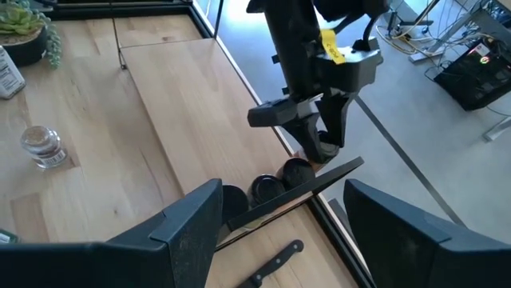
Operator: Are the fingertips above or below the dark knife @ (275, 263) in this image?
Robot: above
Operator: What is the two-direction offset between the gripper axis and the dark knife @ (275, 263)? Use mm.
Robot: 13 mm right, 258 mm down
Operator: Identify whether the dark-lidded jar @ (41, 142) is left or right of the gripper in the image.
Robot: left
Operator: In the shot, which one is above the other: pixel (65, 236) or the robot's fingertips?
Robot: the robot's fingertips
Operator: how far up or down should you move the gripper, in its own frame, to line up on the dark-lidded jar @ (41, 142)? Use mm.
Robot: 61 mm down
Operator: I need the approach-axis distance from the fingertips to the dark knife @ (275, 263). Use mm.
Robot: approximately 215 mm
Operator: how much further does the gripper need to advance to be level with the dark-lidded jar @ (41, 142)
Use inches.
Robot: approximately 8.8 in
